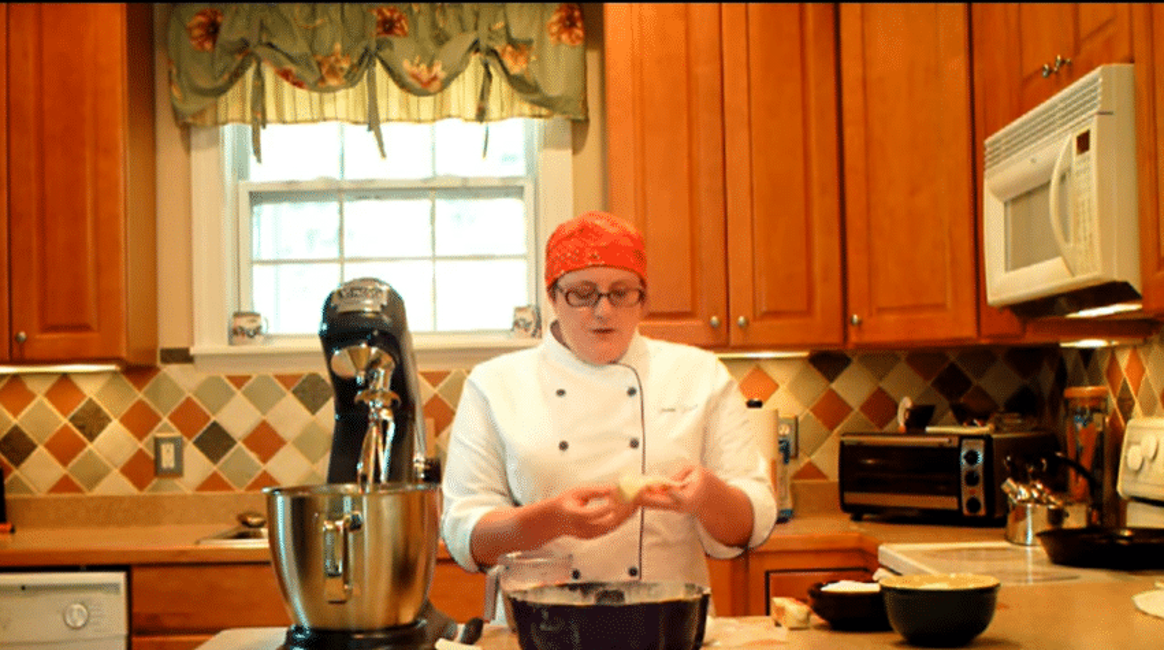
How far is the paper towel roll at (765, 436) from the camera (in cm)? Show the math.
Edges: (760, 408), (776, 457)
True size: about 13.7 cm
Size in the image = sqrt((776 - 760)^2 + (457 - 408)^2) = 52 px
Focal length: about 1310 px
Depth = focal length * true size / size in the image = 1310 * 13.7 / 52 = 345.1 cm
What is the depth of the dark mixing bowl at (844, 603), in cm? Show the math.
Edges: (810, 606), (884, 606)
True size: about 9.6 cm
Size in the image = 884 - 810 = 74 px
Depth = focal length * true size / size in the image = 1310 * 9.6 / 74 = 169.9 cm
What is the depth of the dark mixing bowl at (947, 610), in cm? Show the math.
Edges: (883, 603), (997, 601)
True size: about 13.6 cm
Size in the image = sqrt((997 - 883)^2 + (603 - 601)^2) = 114 px
Depth = focal length * true size / size in the image = 1310 * 13.6 / 114 = 156.3 cm
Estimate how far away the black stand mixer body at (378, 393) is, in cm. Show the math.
Edges: (370, 277), (380, 484)
True size: about 37.5 cm
Size in the image = sqrt((380 - 370)^2 + (484 - 277)^2) = 207 px
Depth = focal length * true size / size in the image = 1310 * 37.5 / 207 = 237.3 cm
